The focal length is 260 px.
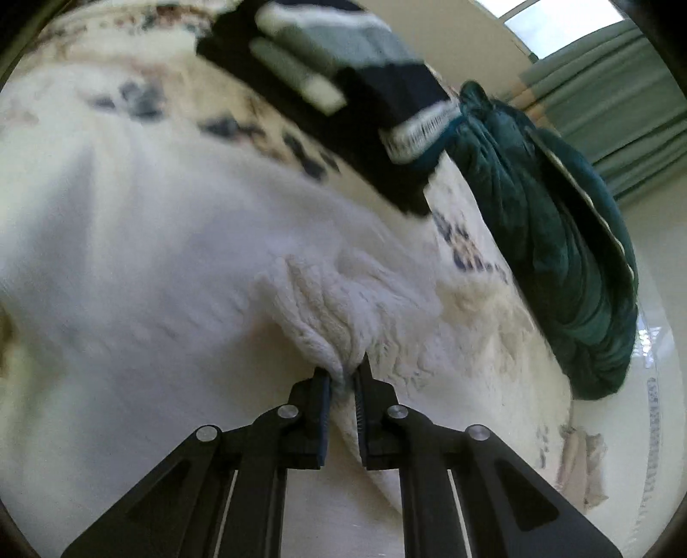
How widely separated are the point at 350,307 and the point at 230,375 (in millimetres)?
65

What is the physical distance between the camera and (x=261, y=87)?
0.169 meters

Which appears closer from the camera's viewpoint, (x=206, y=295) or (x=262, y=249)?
(x=206, y=295)

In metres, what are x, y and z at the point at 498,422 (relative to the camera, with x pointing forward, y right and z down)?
(0.218, 0.166, 0.138)

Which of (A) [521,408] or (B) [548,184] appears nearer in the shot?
(A) [521,408]

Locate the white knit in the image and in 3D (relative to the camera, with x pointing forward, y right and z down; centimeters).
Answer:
(326,301), at (12.4, -0.7, 0.4)

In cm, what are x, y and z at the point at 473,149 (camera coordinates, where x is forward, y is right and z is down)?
(36.8, 22.9, -24.7)

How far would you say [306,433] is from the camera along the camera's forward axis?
71mm

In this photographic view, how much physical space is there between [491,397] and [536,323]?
0.260m

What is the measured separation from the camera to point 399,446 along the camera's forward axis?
0.066 metres

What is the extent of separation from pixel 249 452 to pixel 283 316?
0.066 meters

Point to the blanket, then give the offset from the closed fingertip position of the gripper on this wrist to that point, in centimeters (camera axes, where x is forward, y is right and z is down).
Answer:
[464, 241], offset (15.7, 14.5, -9.7)

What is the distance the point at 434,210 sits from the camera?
0.870ft

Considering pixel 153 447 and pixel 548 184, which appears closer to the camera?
pixel 153 447

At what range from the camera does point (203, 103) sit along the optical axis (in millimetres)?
137

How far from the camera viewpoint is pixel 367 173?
0.212 meters

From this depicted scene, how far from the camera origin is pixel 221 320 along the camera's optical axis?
114 mm

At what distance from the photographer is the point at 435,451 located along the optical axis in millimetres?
56

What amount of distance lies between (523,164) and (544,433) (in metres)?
0.461
